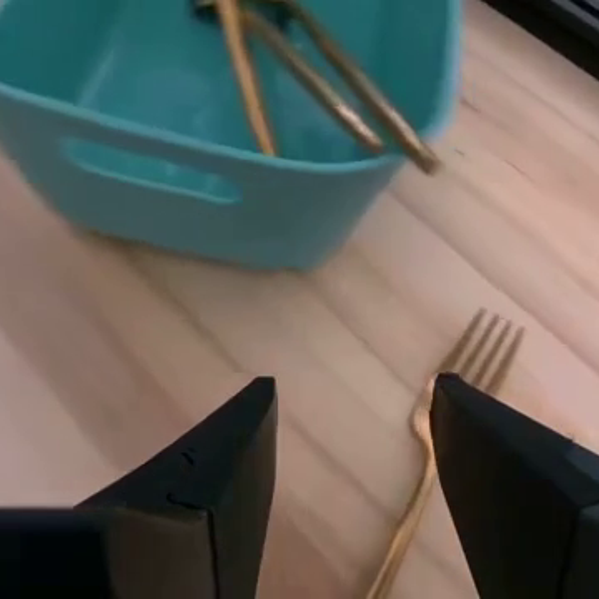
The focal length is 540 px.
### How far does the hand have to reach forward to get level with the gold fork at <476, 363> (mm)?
About 80 millimetres.

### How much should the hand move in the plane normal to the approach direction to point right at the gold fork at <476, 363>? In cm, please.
5.0 centimetres right / 3.4 centimetres down.

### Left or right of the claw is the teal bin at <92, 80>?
Left.

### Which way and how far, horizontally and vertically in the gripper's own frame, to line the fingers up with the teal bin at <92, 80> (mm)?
101 millimetres left / 64 millimetres up.

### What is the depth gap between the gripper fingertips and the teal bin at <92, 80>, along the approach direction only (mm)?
About 146 millimetres.

